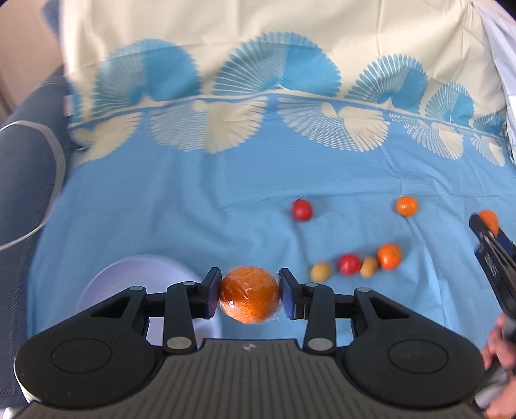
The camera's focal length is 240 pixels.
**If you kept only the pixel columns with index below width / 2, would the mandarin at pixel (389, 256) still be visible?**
no

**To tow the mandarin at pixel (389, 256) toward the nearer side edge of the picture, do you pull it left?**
no

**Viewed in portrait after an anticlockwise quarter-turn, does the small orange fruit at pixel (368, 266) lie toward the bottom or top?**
top

